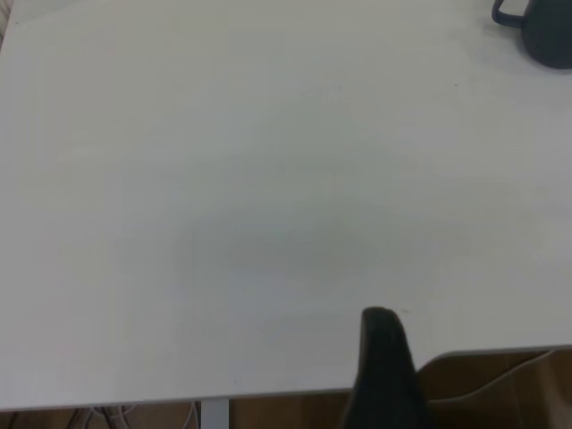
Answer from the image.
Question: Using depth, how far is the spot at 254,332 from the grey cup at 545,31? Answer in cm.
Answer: 40.3

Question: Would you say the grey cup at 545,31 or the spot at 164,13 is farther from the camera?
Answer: spot at 164,13

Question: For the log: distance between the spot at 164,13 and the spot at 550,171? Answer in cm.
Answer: 44.7

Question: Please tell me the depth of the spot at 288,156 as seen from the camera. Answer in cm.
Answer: 54.8

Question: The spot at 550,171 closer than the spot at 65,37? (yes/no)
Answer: yes

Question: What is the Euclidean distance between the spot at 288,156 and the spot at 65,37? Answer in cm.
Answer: 29.9

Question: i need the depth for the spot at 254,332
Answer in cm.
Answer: 47.9

